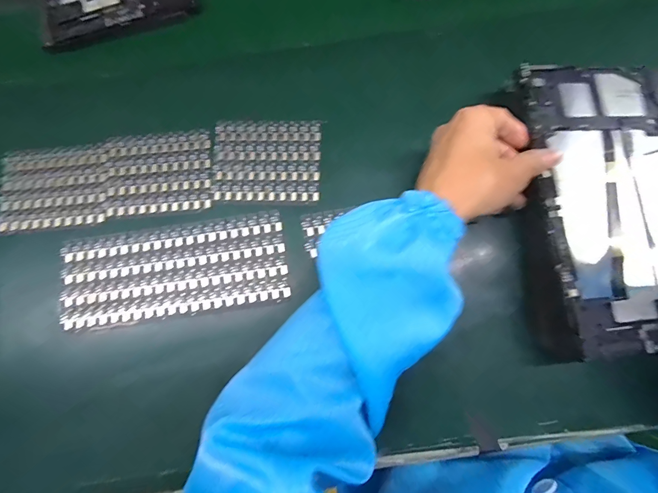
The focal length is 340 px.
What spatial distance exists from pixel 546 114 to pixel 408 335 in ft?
0.738

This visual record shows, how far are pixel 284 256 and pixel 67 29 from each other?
1.095 ft

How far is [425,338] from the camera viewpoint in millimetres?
213

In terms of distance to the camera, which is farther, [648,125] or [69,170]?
[69,170]

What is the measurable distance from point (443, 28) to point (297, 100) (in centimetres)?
16.7

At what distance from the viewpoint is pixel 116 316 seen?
0.301m

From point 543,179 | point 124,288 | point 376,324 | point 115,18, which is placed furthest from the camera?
point 115,18

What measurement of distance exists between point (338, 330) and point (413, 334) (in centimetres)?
4.6

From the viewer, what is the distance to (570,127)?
28.8cm

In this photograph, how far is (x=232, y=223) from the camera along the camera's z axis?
1.031 feet

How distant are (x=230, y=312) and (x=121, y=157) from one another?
18.7cm

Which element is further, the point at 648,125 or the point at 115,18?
the point at 115,18

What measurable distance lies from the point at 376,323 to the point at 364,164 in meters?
0.161

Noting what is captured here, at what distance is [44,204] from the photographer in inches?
12.74

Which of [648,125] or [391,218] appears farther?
[648,125]

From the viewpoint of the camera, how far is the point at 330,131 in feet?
1.077

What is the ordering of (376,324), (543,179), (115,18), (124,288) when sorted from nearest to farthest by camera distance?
(376,324)
(543,179)
(124,288)
(115,18)

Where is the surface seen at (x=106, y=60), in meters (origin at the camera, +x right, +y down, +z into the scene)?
(-0.234, -0.196, 0.359)

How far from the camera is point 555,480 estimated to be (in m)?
0.265

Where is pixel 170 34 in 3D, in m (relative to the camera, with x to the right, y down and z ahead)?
(-0.165, -0.222, 0.357)

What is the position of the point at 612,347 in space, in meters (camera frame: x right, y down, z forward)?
(0.211, 0.076, 0.254)

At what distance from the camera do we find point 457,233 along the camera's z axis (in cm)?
22.3

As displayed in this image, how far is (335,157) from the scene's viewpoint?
322 mm
